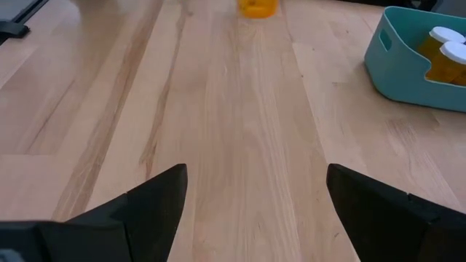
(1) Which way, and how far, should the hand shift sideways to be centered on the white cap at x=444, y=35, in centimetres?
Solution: Right by 29.6 cm
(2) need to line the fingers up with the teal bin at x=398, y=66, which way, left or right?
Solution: Right
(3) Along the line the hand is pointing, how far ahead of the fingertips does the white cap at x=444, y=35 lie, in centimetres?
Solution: Roughly 27.5 cm
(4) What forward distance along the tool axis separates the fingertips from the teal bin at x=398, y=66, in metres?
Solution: Roughly 0.220 m
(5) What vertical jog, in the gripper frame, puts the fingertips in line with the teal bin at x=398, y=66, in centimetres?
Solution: Up by 2.8 cm
